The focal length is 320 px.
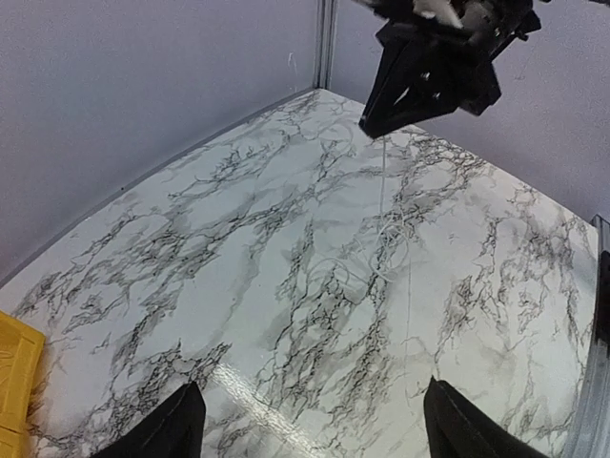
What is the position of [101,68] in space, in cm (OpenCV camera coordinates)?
(-29.7, -23.7, 34.8)

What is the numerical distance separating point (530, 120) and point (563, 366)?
45.4 centimetres

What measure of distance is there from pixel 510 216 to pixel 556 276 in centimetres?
12.8

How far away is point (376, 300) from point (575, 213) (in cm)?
53.2

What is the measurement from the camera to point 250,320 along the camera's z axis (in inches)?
13.26

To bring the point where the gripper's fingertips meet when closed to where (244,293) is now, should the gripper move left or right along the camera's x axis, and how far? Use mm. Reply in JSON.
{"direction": "left", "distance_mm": 77}

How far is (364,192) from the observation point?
0.48 metres

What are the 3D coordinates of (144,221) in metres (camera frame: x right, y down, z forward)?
(-0.241, -0.020, 0.423)

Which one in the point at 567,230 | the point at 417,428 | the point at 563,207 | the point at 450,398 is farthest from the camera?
the point at 563,207

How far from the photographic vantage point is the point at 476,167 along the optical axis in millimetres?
545

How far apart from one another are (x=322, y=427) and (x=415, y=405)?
94 mm

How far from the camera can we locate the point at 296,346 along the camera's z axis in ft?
1.05

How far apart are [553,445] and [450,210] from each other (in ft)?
1.18

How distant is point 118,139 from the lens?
0.43 m

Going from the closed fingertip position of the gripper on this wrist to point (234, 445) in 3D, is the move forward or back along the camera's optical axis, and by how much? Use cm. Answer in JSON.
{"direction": "forward", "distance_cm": 15.6}

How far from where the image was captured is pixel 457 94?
216 mm

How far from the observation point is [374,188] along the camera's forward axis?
485mm

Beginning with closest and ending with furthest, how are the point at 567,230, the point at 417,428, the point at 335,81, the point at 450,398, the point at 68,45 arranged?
the point at 450,398
the point at 417,428
the point at 68,45
the point at 567,230
the point at 335,81

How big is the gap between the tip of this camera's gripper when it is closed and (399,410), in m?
0.23

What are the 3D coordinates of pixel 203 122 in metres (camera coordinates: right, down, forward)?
(-0.203, -0.213, 0.561)

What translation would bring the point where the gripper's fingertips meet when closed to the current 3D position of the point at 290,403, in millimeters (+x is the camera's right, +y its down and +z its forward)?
(-21, 107, 187)

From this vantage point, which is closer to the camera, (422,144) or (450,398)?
(450,398)

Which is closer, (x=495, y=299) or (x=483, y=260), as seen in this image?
(x=495, y=299)

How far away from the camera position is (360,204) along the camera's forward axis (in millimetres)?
460

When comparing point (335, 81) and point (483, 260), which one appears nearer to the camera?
point (483, 260)

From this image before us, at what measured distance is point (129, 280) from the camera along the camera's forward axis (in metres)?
0.36

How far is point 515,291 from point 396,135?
14.48 inches
